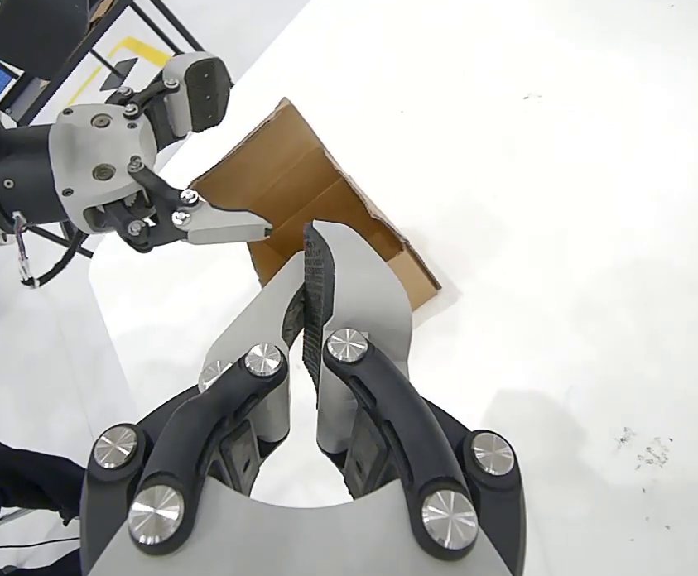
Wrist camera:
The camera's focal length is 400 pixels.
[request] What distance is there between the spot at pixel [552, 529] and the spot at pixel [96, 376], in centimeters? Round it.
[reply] 148 centimeters.
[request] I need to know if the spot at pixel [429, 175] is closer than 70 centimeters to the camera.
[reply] Yes.
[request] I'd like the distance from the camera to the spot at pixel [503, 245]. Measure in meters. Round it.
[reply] 0.30 meters.
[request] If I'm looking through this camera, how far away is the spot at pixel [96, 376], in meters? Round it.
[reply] 1.33 meters.
